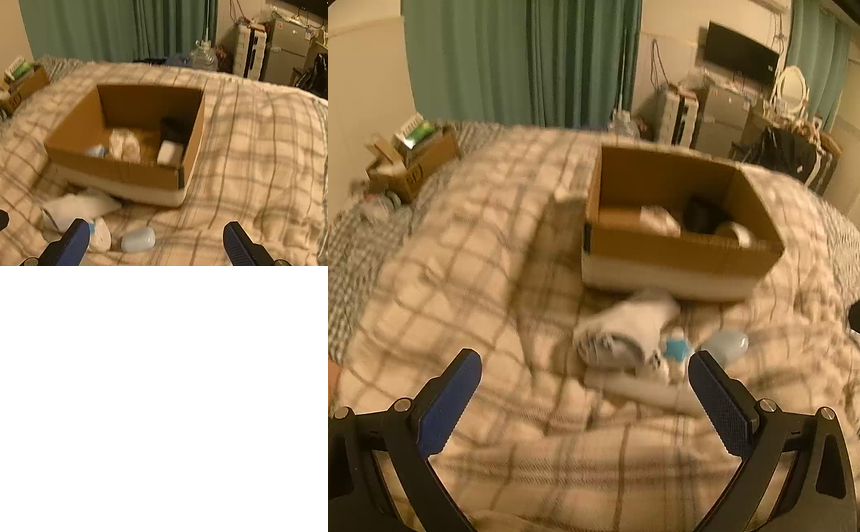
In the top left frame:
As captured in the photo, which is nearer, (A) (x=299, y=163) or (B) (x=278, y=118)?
(A) (x=299, y=163)

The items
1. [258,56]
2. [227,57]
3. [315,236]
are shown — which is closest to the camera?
[315,236]

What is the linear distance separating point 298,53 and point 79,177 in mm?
2047

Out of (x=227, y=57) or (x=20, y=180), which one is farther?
(x=227, y=57)

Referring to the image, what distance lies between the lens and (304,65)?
1.545 metres

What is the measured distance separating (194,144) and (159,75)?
36.6 centimetres

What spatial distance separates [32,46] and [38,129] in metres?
0.761

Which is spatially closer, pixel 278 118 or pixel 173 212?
pixel 173 212

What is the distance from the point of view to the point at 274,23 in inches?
56.66

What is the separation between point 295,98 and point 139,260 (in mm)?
522

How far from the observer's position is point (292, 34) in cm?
142.5

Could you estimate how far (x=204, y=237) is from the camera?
0.810 ft

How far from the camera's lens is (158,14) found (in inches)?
73.02

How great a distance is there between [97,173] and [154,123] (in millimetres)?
194

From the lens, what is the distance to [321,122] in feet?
1.249

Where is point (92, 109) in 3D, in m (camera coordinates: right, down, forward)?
(-0.149, -0.053, 0.403)

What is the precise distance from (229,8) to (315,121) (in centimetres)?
186.5

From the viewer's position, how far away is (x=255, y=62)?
1.714 meters

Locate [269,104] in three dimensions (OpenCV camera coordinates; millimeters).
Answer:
(259, -79, 448)

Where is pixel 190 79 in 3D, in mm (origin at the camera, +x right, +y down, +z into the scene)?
(78, -159, 585)

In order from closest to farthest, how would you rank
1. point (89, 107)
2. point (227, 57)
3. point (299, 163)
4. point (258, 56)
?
point (299, 163) → point (89, 107) → point (258, 56) → point (227, 57)

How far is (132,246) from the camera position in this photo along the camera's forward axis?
0.805 feet

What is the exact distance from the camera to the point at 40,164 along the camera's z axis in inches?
14.64
